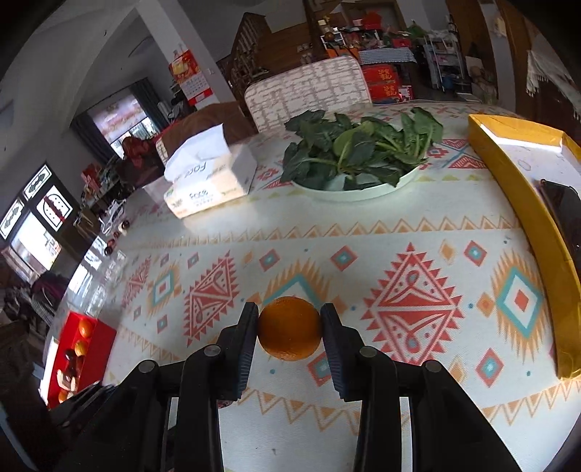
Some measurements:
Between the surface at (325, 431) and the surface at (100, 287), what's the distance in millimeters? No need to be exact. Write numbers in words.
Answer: Five hundred sixteen millimetres
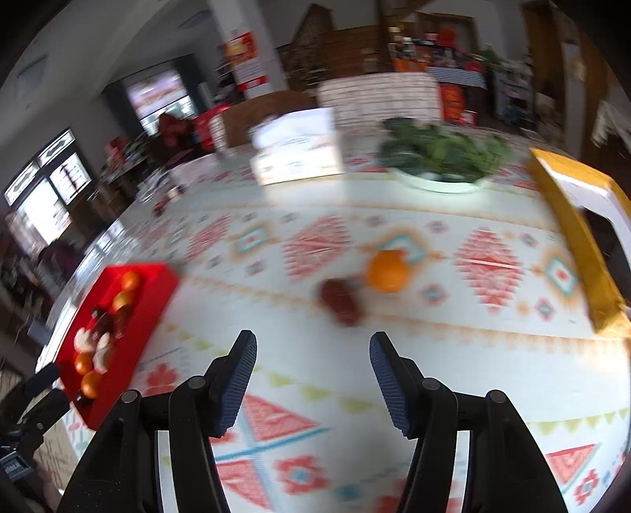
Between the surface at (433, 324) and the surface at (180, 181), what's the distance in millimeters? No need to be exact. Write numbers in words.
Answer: Seven hundred eighty-one millimetres
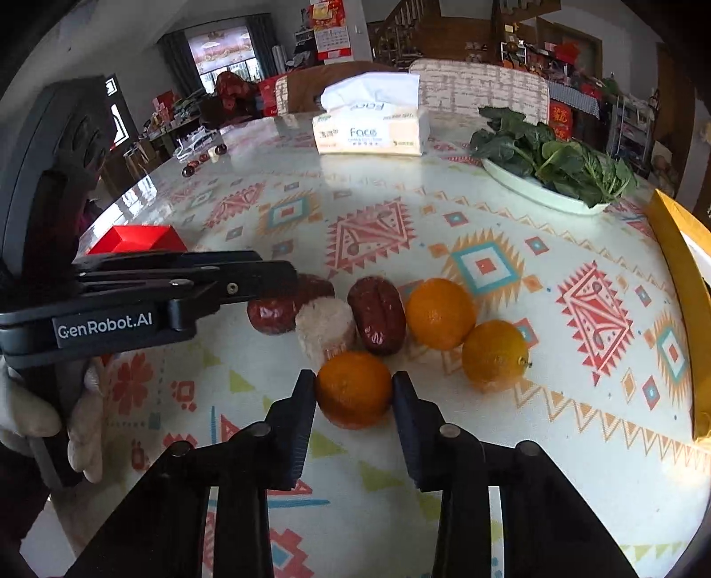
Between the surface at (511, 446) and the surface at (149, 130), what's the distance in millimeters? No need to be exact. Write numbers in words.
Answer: Five thousand three hundred seventy-four millimetres
